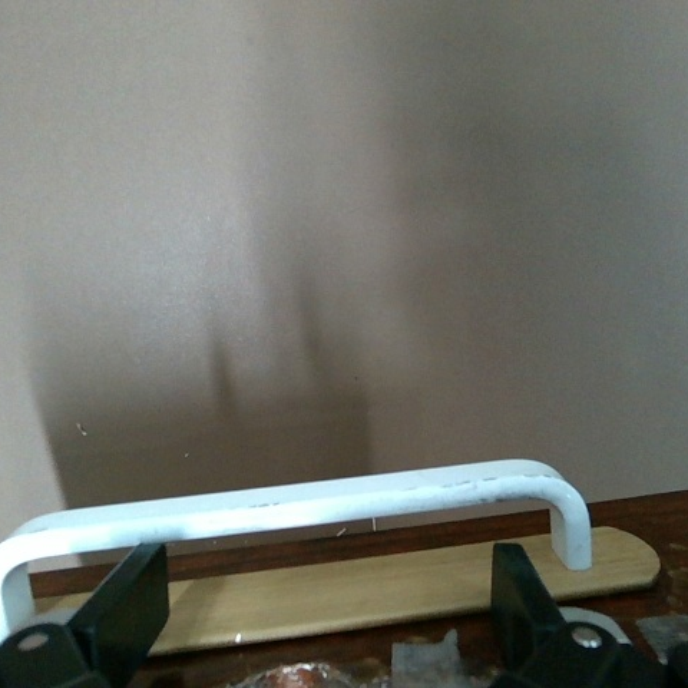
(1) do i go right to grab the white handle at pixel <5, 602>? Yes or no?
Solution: No
